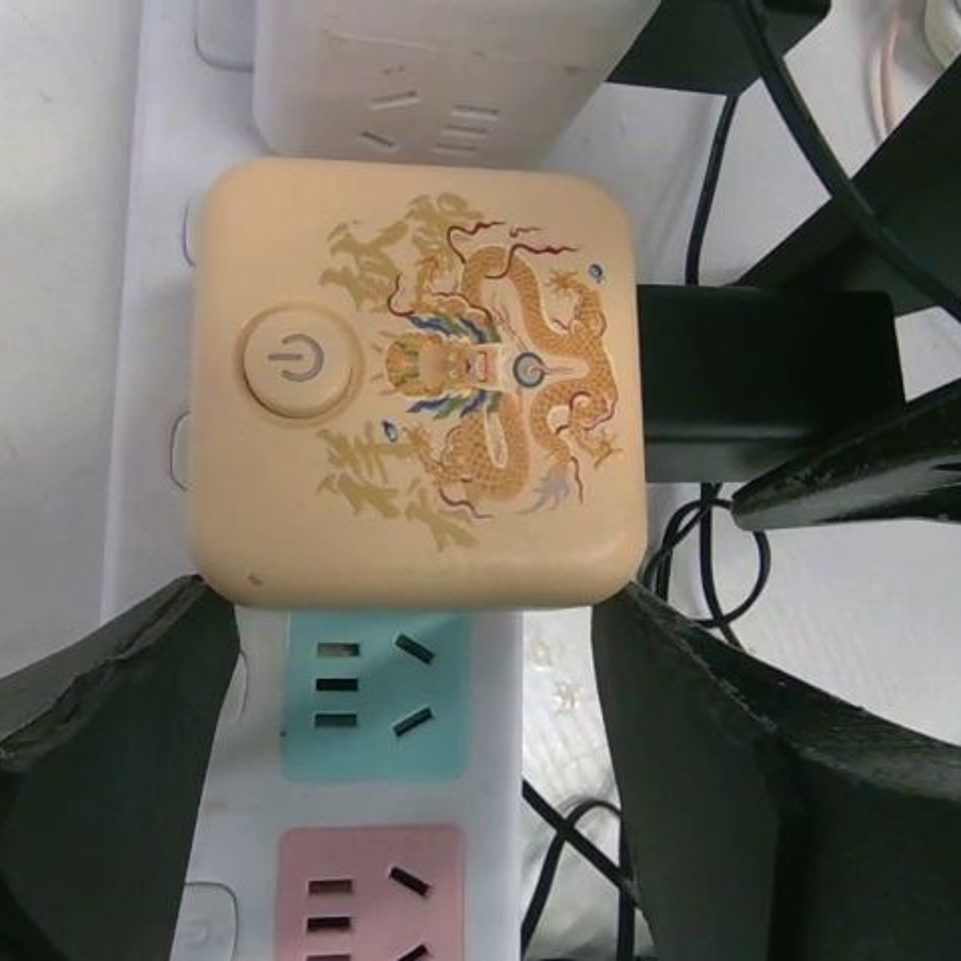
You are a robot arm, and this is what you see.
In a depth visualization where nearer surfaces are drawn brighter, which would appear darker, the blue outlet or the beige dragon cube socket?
the blue outlet
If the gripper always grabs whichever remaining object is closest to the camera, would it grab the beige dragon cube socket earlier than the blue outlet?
yes
